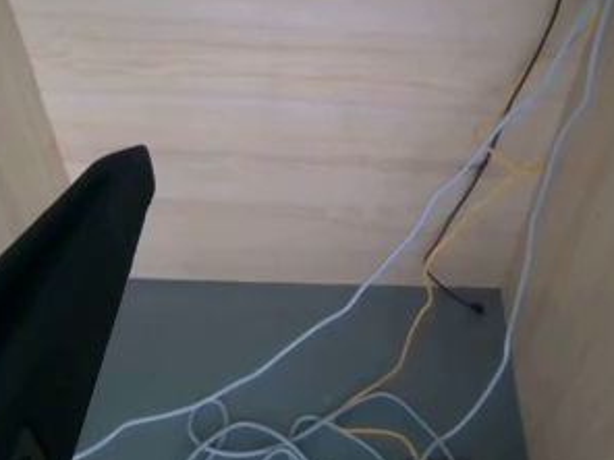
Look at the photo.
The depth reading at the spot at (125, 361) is 114.2 cm.
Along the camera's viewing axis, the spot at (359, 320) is 116.9 cm out.
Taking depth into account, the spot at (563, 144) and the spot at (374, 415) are 49.3 cm apart.
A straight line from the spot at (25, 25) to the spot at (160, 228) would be 37.8 cm long.
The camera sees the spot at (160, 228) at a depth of 113.6 cm.
